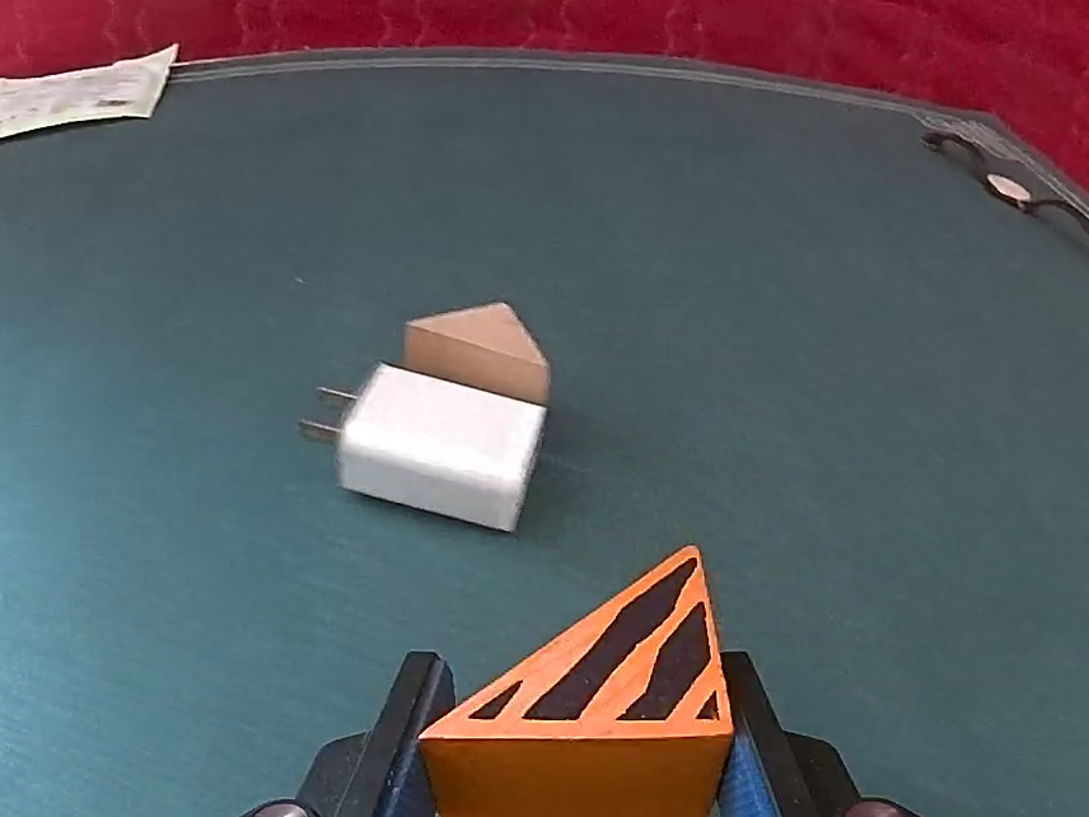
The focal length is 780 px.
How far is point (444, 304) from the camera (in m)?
0.25
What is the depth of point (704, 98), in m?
0.45
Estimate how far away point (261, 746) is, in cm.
13.9
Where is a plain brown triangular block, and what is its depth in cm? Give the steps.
Pixel: (485, 346)
Edge pixels: (407, 323), (545, 360)
Size in the image = sqrt((545 - 407)^2 + (360 - 323)^2) = 143 px
Physical size: about 3.7 cm
Depth = focal length * physical size / size in the image = 780 * 3.7 / 143 = 20.2 cm
